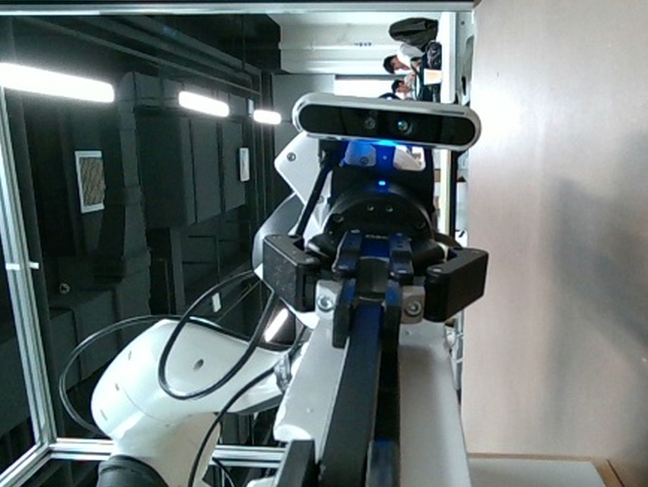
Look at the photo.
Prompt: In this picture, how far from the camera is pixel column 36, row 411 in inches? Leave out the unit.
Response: 65.7

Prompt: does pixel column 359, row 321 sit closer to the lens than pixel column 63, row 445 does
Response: yep

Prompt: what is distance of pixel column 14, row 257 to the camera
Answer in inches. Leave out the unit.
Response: 61.7

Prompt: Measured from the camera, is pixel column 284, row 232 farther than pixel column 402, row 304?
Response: yep

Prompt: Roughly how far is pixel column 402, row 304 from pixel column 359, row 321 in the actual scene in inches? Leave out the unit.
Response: 1.3

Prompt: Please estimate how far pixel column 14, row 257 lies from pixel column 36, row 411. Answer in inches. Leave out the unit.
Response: 17.4

